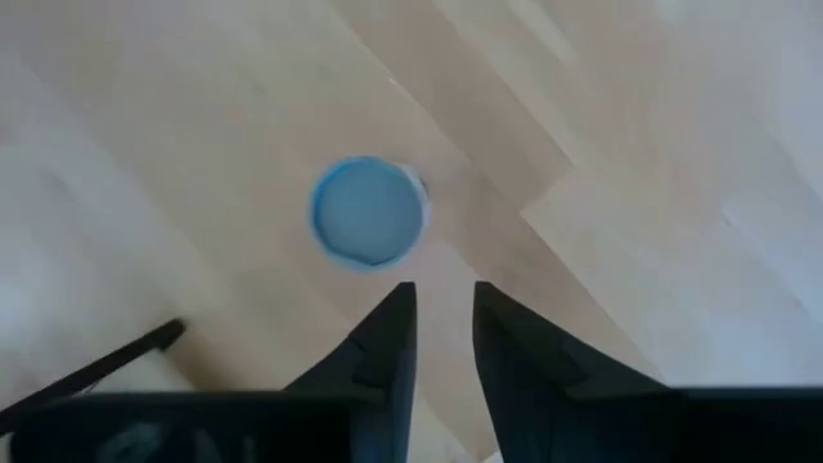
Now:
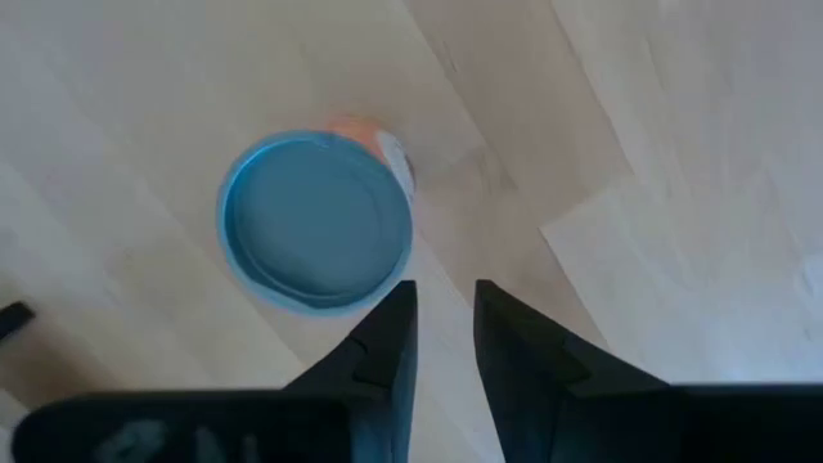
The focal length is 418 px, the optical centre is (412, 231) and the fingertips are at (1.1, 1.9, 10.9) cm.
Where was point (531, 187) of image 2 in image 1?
[505, 184]
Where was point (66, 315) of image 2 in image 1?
[206, 326]
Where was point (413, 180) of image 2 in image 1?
[425, 191]
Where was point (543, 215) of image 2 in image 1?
[517, 201]
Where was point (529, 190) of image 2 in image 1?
[504, 186]
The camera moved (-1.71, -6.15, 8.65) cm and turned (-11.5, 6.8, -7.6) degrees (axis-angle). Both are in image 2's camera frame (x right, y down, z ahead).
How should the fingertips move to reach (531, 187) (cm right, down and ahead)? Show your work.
Match in image 1: (505, 184)
Lens distortion: small
Corrected for the turn = (505, 184) rotated by (11.5, -6.8, 7.6) degrees = (468, 108)
Shift in y = 108 - 187 = -79 px
Pixels from centre = 108 - 231 = -123 px
Depth = (focal length * move down - pixels from centre * move ahead) / shift = (418 * (-6.15) - (-123) * 8.65) / (-79) = (-2570.7 - (-1063.95)) / (-79) = -1506.75 / (-79) = 19.1 cm
Right of the camera = (x - centre x) * depth / focal length = (531 - 412) * 19.1 / 418 = 5.4 cm
Down from the camera = (y - centre y) * depth / focal length = (187 - 231) * 19.1 / 418 = -2.0 cm
Offset = (right, down, depth) - fingertips = (5.4, -2.0, 19.1) - (1.1, 1.9, 10.9) = (4.3, -3.9, 8.2) cm
Between the fingers? no
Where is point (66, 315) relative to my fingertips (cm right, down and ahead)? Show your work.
Match in image 1: (206, 326)
Lens distortion: small
Corrected for the turn = (206, 326) rotated by (11.5, -6.8, 7.6) degrees = (139, 212)
Shift in y = 212 - 315 = -103 px
Pixels from centre = 212 - 231 = -19 px
Depth = (focal length * move down - pixels from centre * move ahead) / shift = (418 * (-6.15) - (-19) * 8.65) / (-103) = (-2570.7 - (-164.35)) / (-103) = -2406.35 / (-103) = 23.4 cm
Right of the camera ~ -19.6 cm
Down from the camera ~ 4.8 cm
Offset = (right, down, depth) - fingertips = (-19.6, 4.8, 23.4) - (1.1, 1.9, 10.9) = (-20.7, 2.9, 12.5) cm
Between the fingers? no
